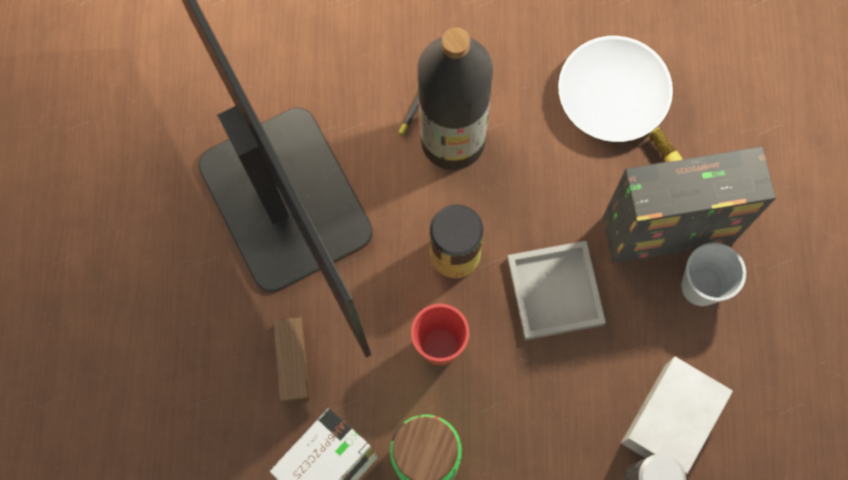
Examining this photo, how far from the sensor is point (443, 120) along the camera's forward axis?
4.489 ft

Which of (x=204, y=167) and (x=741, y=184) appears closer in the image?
(x=741, y=184)

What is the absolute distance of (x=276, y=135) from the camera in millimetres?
1545

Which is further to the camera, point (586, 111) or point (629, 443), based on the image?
point (586, 111)

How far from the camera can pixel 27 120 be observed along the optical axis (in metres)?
1.566

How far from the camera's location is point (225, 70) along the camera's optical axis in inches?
45.23

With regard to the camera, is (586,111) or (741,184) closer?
(741,184)

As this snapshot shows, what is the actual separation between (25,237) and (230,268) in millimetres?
279

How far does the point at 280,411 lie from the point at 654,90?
0.656 metres

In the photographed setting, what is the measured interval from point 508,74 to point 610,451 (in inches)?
20.68

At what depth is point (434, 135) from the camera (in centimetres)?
143.2

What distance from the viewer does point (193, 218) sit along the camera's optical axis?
5.006ft

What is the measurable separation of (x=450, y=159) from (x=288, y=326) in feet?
0.989

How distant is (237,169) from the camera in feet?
5.028

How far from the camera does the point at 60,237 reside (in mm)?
1521

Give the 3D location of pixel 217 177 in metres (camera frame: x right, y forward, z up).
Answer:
(-0.276, 1.530, 0.084)

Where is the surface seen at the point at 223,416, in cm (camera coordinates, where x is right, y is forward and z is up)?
(-25.5, 145.6, -22.4)
